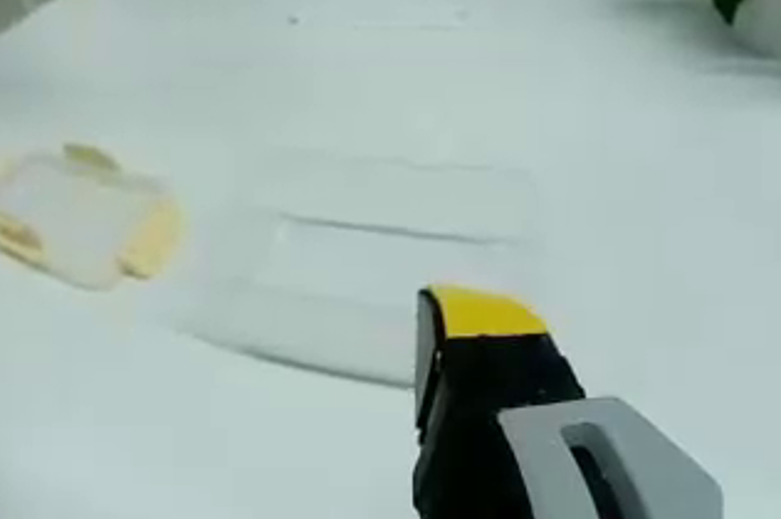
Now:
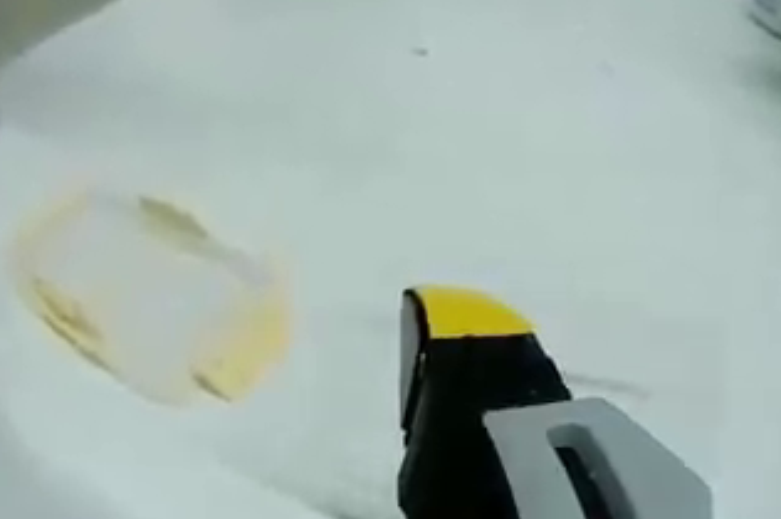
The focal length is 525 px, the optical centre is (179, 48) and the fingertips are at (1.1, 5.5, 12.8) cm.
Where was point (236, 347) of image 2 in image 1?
[149, 242]
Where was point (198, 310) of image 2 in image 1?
[118, 220]
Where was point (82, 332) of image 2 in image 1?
[28, 246]
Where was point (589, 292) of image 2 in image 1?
[456, 178]
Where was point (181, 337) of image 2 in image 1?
[106, 241]
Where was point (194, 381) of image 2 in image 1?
[118, 270]
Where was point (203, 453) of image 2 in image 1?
[128, 319]
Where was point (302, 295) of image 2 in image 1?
[203, 200]
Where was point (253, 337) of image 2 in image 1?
[163, 233]
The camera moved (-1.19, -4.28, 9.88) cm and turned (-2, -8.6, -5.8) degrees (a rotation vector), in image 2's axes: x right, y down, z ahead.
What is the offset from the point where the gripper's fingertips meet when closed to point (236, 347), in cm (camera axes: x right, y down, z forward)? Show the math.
Same point in image 1: (149, 242)
Lens distortion: too large to triangulate
Depth ≈ 25.7 cm
Right of the camera ≈ 3.2 cm
Down from the camera ≈ 16.7 cm
From the fingertips = (right, down, depth) - fingertips = (3.2, 16.7, 25.7) - (1.1, 5.5, 12.8) = (2.1, 11.2, 12.9) cm
If I closed now, would that point be between the fingertips? no
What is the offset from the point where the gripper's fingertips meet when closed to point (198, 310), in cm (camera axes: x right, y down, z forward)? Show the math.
Same point in image 1: (118, 220)
Lens distortion: too large to triangulate
Depth ≈ 28.8 cm
Right of the camera ≈ 1.2 cm
Down from the camera ≈ 15.8 cm
From the fingertips = (right, down, depth) - fingertips = (1.2, 15.8, 28.8) - (1.1, 5.5, 12.8) = (0.1, 10.3, 16.0) cm
If I closed now, would that point be between the fingertips? no
